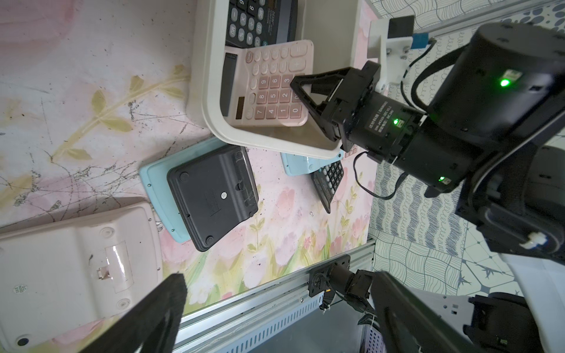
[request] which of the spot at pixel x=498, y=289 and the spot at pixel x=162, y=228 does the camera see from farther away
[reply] spot at pixel x=498, y=289
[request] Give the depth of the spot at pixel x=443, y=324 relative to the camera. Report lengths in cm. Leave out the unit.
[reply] 6.4
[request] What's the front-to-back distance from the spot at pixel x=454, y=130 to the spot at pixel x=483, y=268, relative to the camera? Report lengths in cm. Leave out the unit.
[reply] 42.4
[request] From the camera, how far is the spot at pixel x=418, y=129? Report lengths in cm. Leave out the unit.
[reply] 18.5
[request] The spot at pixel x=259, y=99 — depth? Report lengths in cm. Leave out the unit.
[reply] 29.2
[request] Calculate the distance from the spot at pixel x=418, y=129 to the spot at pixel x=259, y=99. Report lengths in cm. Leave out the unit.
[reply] 20.1
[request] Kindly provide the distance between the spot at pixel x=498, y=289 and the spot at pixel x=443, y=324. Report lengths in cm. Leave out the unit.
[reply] 78.9
